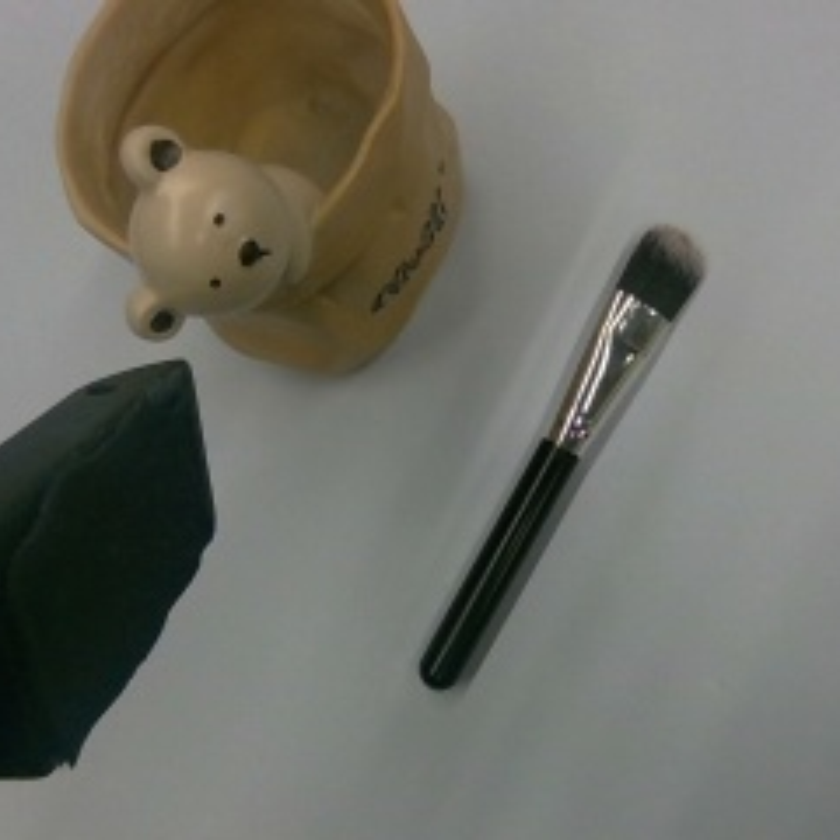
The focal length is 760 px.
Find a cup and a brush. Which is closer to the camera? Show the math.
Cup: pixel (267, 180), depth ≈ 13.0 cm
Brush: pixel (554, 460), depth ≈ 20.4 cm
Comparison: 13.0 < 20.4
Answer: cup
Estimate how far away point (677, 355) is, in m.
0.212
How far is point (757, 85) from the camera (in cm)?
21.5
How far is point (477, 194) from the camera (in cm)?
22.1
